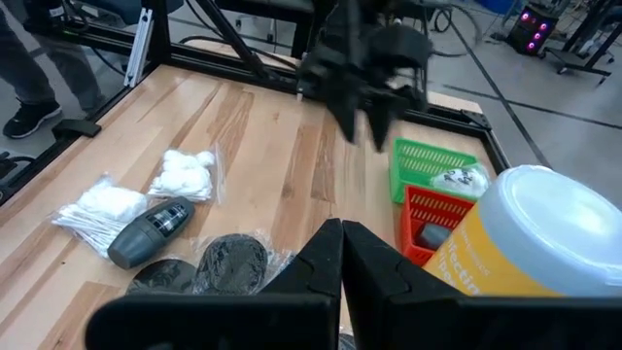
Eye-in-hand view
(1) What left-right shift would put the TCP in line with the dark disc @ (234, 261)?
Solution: left by 100 millimeters
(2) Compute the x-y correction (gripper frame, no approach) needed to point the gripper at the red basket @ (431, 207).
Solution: right by 166 millimeters, down by 152 millimeters
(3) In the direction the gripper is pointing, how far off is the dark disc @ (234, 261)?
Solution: about 210 millimeters
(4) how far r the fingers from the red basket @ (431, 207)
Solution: about 399 millimeters
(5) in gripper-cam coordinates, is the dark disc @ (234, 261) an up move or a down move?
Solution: down
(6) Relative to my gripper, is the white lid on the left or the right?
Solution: right
